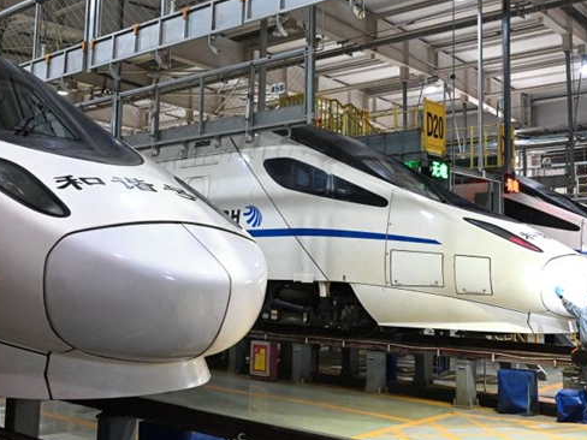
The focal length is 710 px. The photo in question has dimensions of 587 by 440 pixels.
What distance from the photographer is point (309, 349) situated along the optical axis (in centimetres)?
963

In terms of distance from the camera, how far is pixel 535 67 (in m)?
21.6

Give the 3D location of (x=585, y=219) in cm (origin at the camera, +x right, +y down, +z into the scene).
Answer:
(544, -1, 1305)

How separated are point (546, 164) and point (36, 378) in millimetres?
25506

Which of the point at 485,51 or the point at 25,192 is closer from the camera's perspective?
the point at 25,192

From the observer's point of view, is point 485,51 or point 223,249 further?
point 485,51

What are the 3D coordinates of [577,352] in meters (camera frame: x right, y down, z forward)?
(2.90, 1.35, 7.10)

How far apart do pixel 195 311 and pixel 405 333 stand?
23.3 ft

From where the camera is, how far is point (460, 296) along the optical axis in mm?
8065

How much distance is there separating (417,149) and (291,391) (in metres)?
5.23

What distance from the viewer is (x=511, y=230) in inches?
329

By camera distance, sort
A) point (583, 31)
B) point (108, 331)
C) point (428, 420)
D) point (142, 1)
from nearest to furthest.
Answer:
1. point (108, 331)
2. point (428, 420)
3. point (142, 1)
4. point (583, 31)

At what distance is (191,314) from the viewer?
3.53 m

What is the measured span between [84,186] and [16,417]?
2.04m

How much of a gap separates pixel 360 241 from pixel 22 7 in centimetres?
648

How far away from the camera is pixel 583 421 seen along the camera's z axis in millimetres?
7186

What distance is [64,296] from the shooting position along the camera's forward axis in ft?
11.4

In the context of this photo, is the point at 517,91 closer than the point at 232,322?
No

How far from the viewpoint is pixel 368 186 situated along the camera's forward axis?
8.61 metres

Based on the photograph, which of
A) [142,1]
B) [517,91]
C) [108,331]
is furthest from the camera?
[517,91]

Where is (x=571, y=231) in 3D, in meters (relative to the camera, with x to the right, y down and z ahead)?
(5.15, 0.21, 12.95)

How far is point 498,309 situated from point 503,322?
157mm

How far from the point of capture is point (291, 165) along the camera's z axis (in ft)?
30.3
